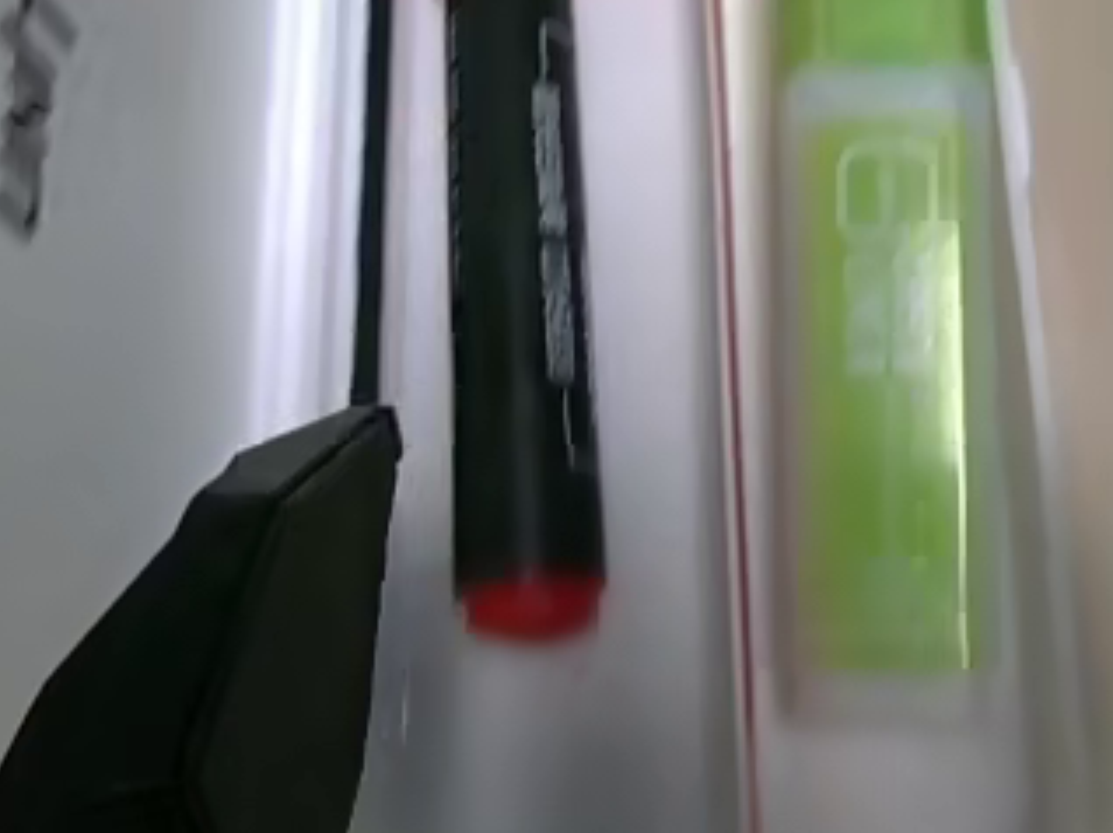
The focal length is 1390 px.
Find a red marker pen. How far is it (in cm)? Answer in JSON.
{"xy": [526, 449], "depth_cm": 16.6}
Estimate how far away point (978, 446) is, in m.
0.160
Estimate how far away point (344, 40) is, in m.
0.188
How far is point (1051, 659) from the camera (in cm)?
16.2
